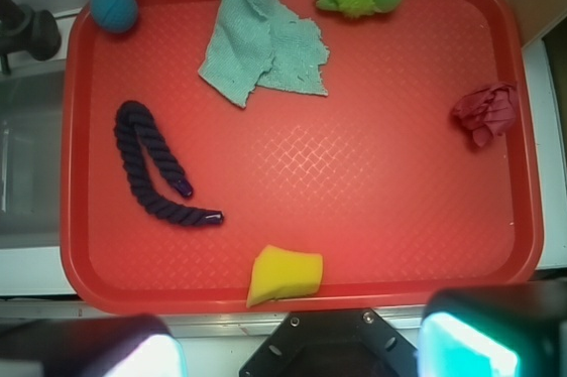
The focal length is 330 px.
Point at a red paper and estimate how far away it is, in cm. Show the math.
Pixel: (485, 113)
Edge pixels: (465, 129), (515, 89)
Span in pixels = √((515 − 465)² + (129 − 89)²) = 64 px
True span ≈ 4.9 cm
Depth = focal length × true span ÷ span in pixels = 330 × 4.9 ÷ 64 = 25.3 cm
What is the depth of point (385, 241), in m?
0.290
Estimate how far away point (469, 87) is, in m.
0.300
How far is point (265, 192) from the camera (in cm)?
29.0
